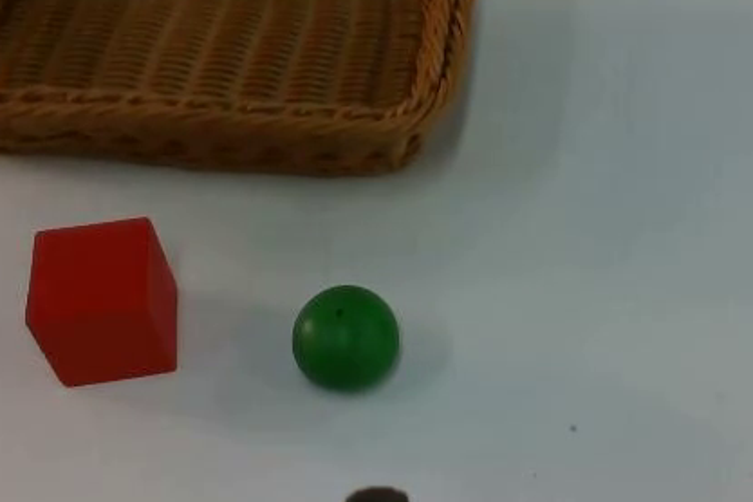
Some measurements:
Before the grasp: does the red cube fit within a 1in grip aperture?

No.

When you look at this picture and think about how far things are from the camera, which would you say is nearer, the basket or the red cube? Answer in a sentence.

The red cube is in front.

